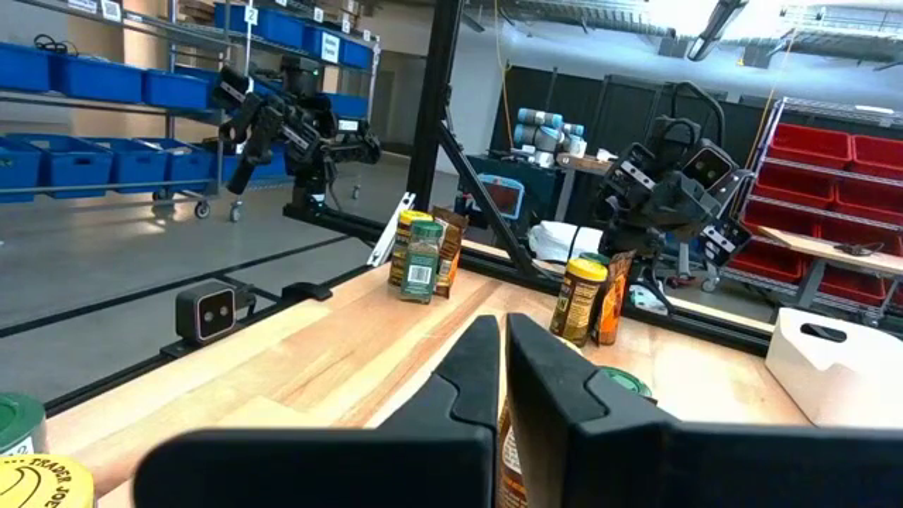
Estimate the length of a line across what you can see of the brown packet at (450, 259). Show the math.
Physical size ≈ 11.0 cm
Edge pixels: (449, 210), (451, 286)
Apparent size = √((451 - 449)² + (286 - 210)²) = 76 px
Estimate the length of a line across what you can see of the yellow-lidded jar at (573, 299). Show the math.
Physical size ≈ 4.2 cm
Edge pixels: (559, 295), (592, 306)
Apparent size = √((592 - 559)² + (306 - 295)²) = 35 px
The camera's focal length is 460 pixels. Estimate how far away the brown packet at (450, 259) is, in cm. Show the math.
Depth = focal length × physical size / apparent size = 460 × 11.0 / 76 = 66.6 cm
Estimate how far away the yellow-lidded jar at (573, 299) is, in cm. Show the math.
Depth = focal length × physical size / apparent size = 460 × 4.2 / 35 = 55.2 cm
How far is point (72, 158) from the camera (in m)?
2.639
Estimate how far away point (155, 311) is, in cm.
213.6
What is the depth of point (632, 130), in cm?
440.7
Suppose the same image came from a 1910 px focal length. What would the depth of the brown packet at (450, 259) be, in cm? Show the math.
Depth = focal length × physical size / apparent size = 1910 × 11.0 / 76 = 276.4 cm
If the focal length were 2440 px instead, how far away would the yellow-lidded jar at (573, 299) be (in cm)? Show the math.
Depth = focal length × physical size / apparent size = 2440 × 4.2 / 35 = 292.8 cm
